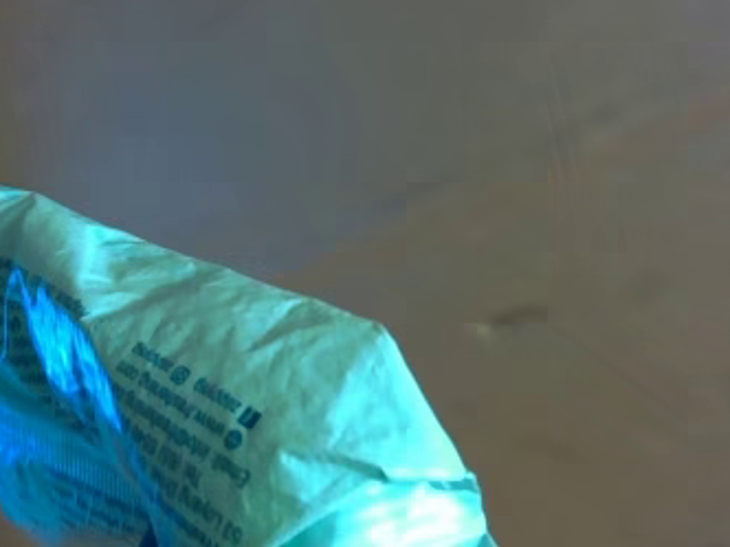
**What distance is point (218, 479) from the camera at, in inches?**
I'd estimate 2.7 inches.

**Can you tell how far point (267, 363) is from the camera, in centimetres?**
The depth is 7.4 centimetres.

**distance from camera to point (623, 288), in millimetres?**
About 206 millimetres from the camera.

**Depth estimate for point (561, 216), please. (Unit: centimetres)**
I'd estimate 19.9 centimetres.

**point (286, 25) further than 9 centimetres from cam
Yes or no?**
yes

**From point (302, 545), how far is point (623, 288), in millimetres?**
I'd say 159 millimetres.

